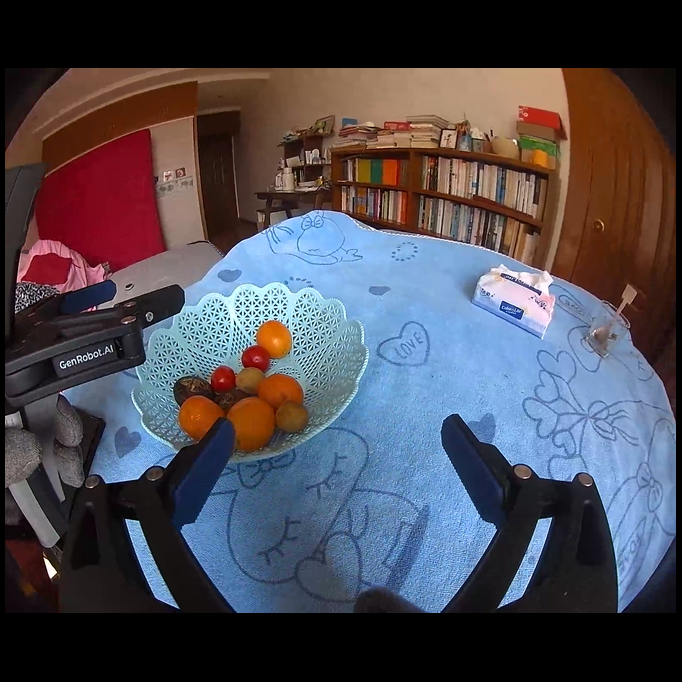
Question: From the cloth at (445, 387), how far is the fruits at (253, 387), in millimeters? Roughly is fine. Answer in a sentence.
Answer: Between the cloth at (445, 387) and the fruits at (253, 387), the distance is 186 mm.

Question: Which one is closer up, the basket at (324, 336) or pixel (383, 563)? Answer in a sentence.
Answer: Of the basket at (324, 336) and pixel (383, 563), the lower depth value goes to pixel (383, 563).

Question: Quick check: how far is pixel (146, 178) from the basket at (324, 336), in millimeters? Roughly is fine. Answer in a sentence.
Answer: Taking depth into account, pixel (146, 178) and the basket at (324, 336) are 3465 mm apart.

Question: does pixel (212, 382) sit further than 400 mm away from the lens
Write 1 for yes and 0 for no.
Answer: 0

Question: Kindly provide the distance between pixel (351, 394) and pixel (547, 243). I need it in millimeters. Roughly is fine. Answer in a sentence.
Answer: Pixel (351, 394) and pixel (547, 243) are 1323 mm apart.

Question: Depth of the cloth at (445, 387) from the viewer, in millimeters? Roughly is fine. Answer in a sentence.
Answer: The cloth at (445, 387) sits 242 mm from the camera.

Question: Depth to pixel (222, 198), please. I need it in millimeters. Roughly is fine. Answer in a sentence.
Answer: From the viewpoint of this photo, pixel (222, 198) is 4527 mm away.

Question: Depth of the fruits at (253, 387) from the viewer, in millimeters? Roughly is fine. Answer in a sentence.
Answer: From the lens, the fruits at (253, 387) is about 218 mm away.

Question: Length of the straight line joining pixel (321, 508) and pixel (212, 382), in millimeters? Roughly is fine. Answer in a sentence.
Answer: The direct distance between pixel (321, 508) and pixel (212, 382) works out to 147 mm.

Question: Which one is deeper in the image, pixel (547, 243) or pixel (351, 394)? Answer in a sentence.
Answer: Ranking pixel (351, 394) and pixel (547, 243) by depth, the farther comes out as pixel (547, 243).

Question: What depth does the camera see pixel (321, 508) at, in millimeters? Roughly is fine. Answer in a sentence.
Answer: The distance between the lens and pixel (321, 508) is 153 mm.

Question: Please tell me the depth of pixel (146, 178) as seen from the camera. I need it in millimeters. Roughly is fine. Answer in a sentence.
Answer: In this image, the depth of pixel (146, 178) is roughly 1948 mm.

